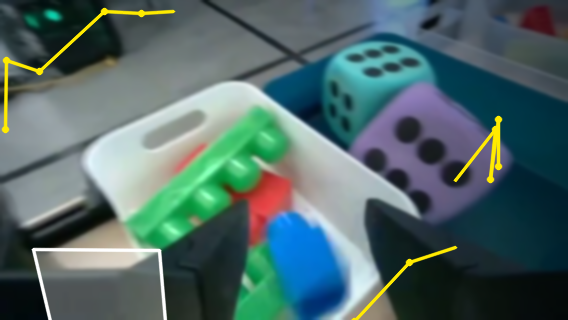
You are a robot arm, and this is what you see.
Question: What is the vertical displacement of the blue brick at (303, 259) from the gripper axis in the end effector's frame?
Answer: 38 millimeters down

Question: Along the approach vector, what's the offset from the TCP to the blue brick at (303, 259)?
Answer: 22 millimeters

